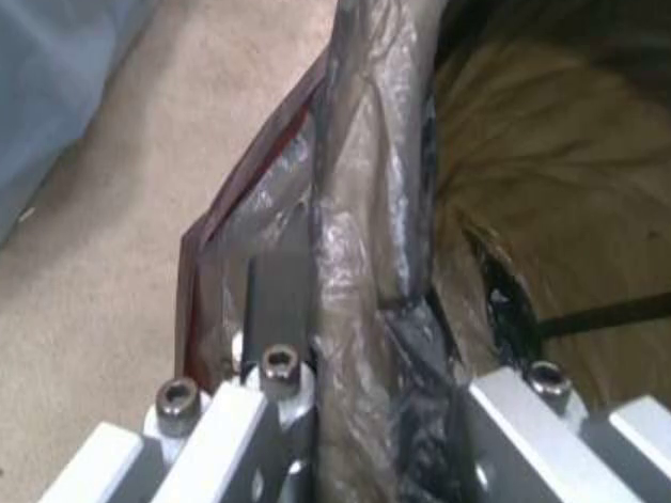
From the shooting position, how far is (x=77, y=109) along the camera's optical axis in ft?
1.551

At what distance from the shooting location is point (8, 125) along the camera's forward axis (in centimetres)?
41.0

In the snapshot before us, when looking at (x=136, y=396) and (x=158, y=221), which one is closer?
(x=136, y=396)

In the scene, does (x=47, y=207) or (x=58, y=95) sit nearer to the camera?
(x=58, y=95)

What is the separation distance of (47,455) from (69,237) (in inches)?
7.99

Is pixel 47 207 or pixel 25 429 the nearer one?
pixel 25 429

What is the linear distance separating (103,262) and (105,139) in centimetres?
16.7

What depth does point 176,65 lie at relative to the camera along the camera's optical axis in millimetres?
800

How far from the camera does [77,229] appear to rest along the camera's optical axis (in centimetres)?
58.8

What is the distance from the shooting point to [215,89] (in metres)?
0.790

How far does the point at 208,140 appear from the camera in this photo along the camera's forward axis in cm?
72.2

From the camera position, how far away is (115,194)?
2.066ft

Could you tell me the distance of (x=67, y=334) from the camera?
1.699 feet

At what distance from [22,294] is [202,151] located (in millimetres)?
271

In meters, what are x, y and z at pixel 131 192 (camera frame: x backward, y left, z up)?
(-0.638, 0.258, 0.055)

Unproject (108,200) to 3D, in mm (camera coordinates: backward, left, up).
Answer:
(-623, 282, 47)

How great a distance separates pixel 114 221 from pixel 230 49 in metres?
0.346

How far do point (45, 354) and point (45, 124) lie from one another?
176 mm

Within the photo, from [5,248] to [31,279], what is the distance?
0.048 m

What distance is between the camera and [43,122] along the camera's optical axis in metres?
0.441

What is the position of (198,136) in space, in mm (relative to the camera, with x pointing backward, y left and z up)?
(-722, 195, 122)
